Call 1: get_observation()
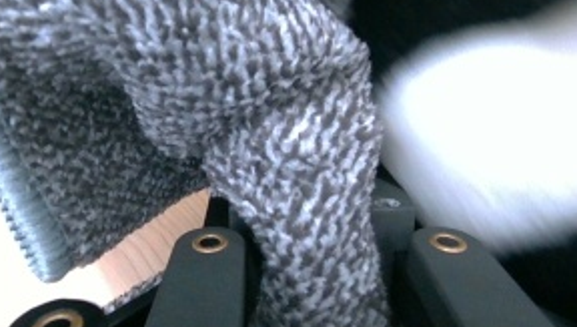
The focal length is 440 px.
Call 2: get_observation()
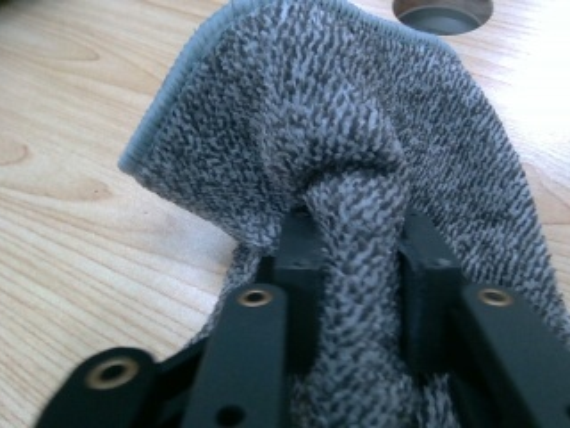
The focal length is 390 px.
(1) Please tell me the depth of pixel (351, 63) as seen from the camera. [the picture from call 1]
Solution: 77 mm
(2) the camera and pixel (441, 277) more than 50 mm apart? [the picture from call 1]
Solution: Yes
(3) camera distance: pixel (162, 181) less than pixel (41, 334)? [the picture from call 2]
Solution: Yes
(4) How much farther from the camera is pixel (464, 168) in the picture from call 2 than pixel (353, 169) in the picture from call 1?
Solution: 23 mm
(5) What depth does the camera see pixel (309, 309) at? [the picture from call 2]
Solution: 75 mm
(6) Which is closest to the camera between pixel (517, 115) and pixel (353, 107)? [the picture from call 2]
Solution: Pixel (353, 107)
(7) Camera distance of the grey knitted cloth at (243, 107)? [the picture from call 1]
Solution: 72 mm
